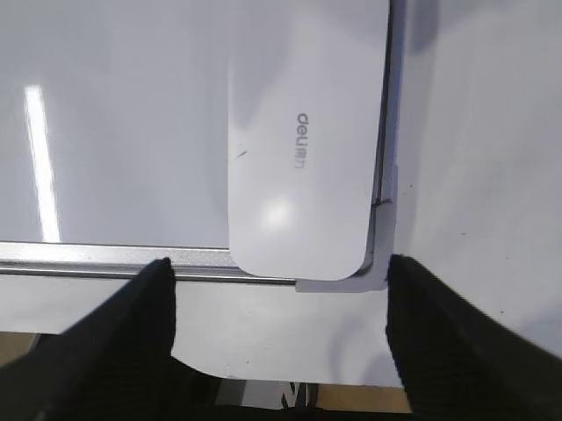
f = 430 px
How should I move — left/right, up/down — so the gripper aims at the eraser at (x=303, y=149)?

12 millimetres right, 17 millimetres up

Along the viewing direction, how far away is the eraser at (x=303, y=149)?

178 millimetres

